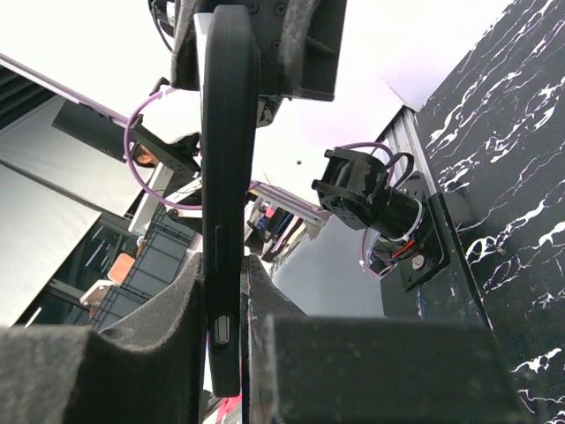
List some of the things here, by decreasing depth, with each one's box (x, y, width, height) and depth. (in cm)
- gray plastic crate: [123, 228, 65, 71]; 271.4 cm
- orange box: [108, 253, 27, 31]; 263.2 cm

